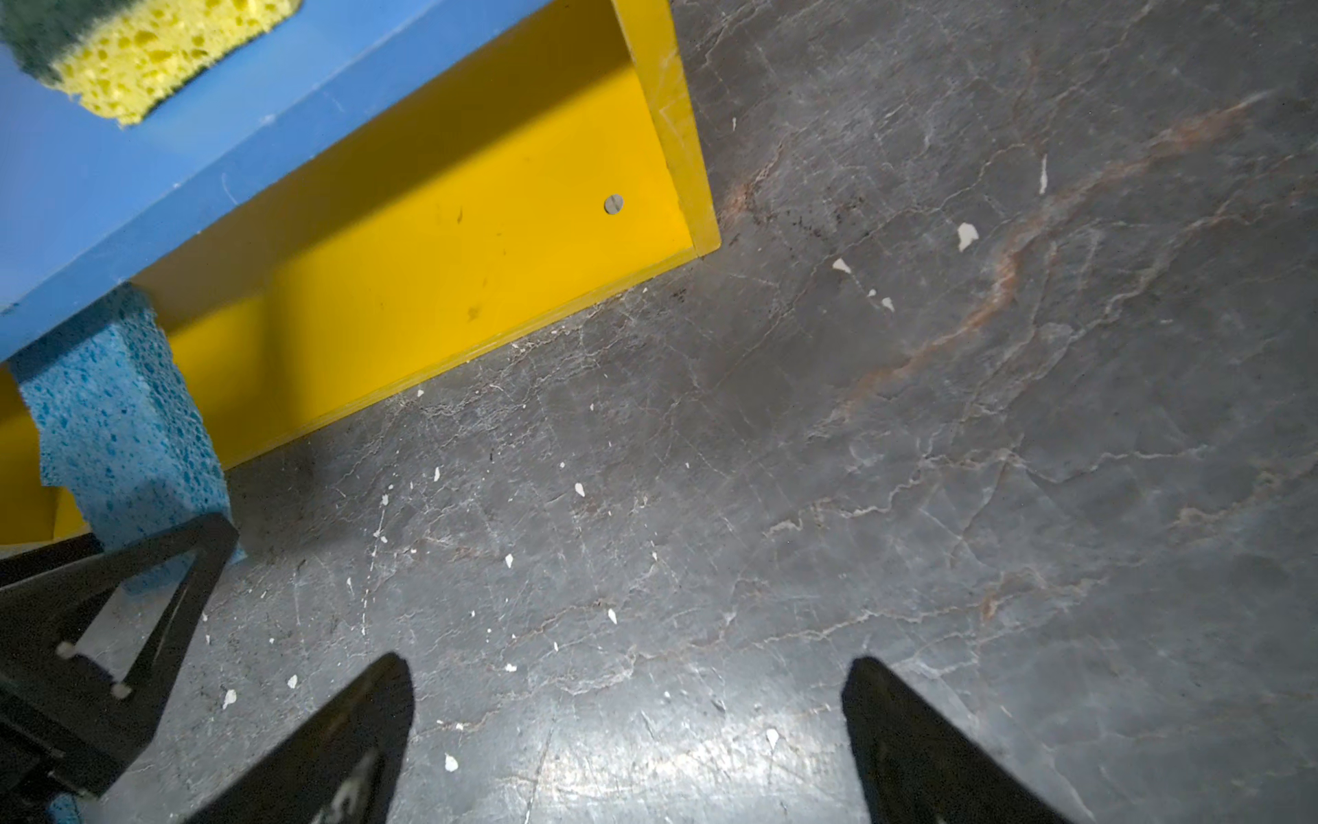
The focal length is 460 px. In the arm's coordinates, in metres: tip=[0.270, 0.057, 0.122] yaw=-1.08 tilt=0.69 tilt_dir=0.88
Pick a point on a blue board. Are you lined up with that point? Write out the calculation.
Blue board: at (107, 193)
Spot straight below the gripper: (715, 582)
Offset right in the picture: about -0.141 m
Offset up in the picture: about 0.109 m
Picture right, in the arm's axes = (cos(yaw), sin(yaw)) = (cos(-1.08), sin(-1.08)) = (0.471, -0.882)
Picture up, in the arm's axes = (-sin(yaw), cos(yaw)) = (0.882, 0.471)
Move = offset right * picture right + offset up * picture up = -0.141 * (0.471, -0.882) + 0.109 * (0.882, 0.471) = (0.030, 0.176) m
New position = tip + move = (0.270, 0.057) + (0.030, 0.176) = (0.300, 0.233) m
Distance to move = sqrt(0.030^2 + 0.176^2) = 0.179 m
Lined up (within 0.02 m)? 0.179 >= 0.02, so no
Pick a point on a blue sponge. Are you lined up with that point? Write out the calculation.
Blue sponge: at (125, 441)
Spot straight below the gripper: (715, 582)
Offset right in the picture: about -0.227 m
Offset up in the picture: about 0.054 m
Picture right, in the arm's axes = (cos(yaw), sin(yaw)) = (cos(-1.08), sin(-1.08)) = (0.471, -0.882)
Picture up, in the arm's axes = (-sin(yaw), cos(yaw)) = (0.882, 0.471)
Move = offset right * picture right + offset up * picture up = -0.227 * (0.471, -0.882) + 0.054 * (0.882, 0.471) = (-0.059, 0.226) m
New position = tip + move = (0.270, 0.057) + (-0.059, 0.226) = (0.211, 0.283) m
Distance to move = sqrt((-0.059)^2 + 0.226^2) = 0.234 m
Lined up (within 0.02 m)? 0.234 >= 0.02, so no
